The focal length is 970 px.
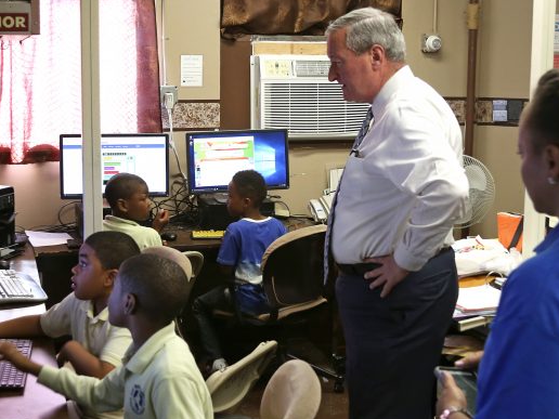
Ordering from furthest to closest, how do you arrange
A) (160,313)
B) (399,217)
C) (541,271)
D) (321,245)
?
1. (321,245)
2. (399,217)
3. (160,313)
4. (541,271)

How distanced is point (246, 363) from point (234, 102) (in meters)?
3.42

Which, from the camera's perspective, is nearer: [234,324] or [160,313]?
[160,313]

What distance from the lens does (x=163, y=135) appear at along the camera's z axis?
5.37 metres

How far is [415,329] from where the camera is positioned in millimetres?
2787

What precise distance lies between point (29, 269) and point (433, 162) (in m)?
2.06

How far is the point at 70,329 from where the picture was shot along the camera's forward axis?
3.03 m

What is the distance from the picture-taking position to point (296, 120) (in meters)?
5.98

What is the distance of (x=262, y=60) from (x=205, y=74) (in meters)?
0.37

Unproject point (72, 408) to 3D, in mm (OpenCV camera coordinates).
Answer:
(-545, 523, 2537)

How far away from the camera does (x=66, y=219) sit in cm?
550

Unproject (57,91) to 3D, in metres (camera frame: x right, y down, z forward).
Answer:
(-1.25, -0.66, 5.44)

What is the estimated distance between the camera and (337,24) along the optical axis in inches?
116

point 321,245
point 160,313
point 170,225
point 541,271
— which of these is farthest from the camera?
point 170,225

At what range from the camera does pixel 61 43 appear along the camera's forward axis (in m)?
5.43

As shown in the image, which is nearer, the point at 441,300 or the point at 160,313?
the point at 160,313

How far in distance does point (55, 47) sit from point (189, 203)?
1150 millimetres

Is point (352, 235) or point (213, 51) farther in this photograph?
point (213, 51)

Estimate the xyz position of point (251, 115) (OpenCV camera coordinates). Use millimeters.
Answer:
(-170, -578, 5933)

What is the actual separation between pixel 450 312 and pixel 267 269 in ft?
5.64

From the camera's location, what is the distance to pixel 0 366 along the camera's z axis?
9.10ft

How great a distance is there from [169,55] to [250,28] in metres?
0.55

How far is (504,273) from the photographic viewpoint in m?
3.60
